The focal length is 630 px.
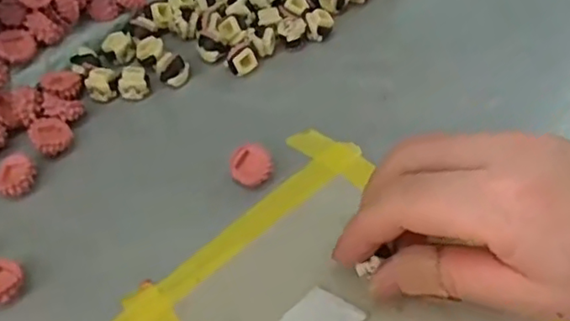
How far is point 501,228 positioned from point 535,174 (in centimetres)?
2.1

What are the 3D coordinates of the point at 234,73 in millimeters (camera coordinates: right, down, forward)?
(-27, -46, 337)

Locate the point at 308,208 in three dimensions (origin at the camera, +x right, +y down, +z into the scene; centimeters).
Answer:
(1.0, 2.2, 28.6)

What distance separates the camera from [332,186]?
0.958 ft

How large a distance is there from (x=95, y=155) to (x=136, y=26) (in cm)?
7.9

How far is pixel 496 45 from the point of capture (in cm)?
35.0

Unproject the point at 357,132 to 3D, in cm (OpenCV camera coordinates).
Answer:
(3.7, -1.4, 31.6)

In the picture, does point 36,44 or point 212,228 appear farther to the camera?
point 36,44

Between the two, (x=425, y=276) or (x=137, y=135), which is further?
(x=137, y=135)

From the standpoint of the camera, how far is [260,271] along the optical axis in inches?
10.62

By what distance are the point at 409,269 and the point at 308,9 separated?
0.17 m

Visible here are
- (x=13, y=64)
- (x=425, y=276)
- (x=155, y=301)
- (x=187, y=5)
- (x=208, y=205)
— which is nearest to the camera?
(x=425, y=276)

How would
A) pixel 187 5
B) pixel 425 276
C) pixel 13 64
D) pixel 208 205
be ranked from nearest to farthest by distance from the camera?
pixel 425 276, pixel 208 205, pixel 13 64, pixel 187 5

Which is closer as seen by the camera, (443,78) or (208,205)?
(208,205)

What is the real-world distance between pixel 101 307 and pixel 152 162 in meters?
0.08

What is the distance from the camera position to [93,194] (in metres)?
0.30

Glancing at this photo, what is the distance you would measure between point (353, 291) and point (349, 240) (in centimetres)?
2.6

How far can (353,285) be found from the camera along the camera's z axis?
0.26 m

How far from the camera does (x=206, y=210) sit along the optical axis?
11.44 inches

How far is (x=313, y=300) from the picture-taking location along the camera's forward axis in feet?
0.85

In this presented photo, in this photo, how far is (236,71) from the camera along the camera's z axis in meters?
0.34

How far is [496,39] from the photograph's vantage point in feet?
1.16

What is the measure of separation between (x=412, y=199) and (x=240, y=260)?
8.5 centimetres
